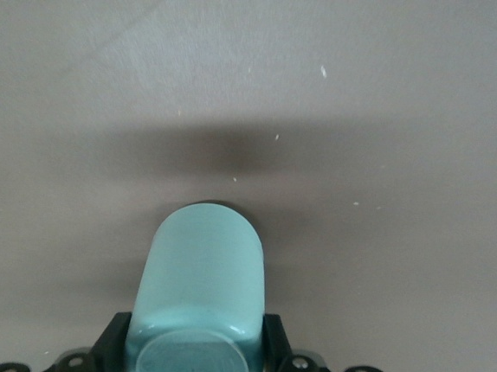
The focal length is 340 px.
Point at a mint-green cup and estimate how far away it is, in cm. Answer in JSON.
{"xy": [194, 343], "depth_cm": 12.5}
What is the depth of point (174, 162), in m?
0.200
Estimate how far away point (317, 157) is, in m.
0.197
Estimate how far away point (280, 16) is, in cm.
17.4
